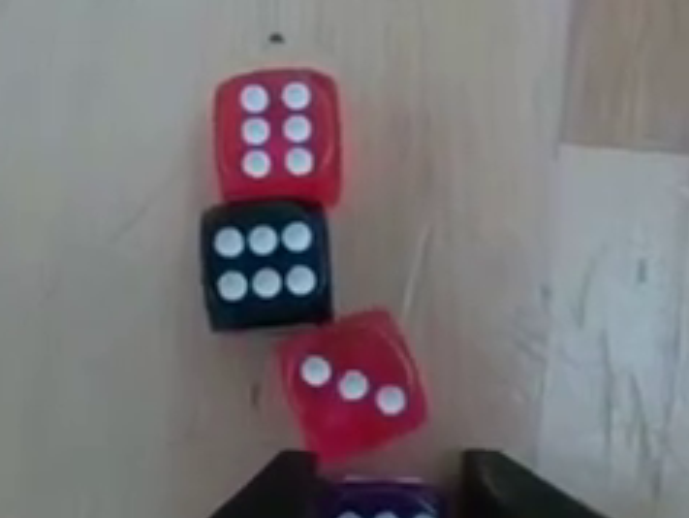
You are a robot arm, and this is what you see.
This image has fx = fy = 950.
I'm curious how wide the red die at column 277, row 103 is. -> about 1.4 centimeters
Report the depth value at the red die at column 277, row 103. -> about 10.2 centimeters
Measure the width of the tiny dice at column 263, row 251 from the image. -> about 1.4 centimeters
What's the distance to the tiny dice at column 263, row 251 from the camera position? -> about 10.1 centimeters
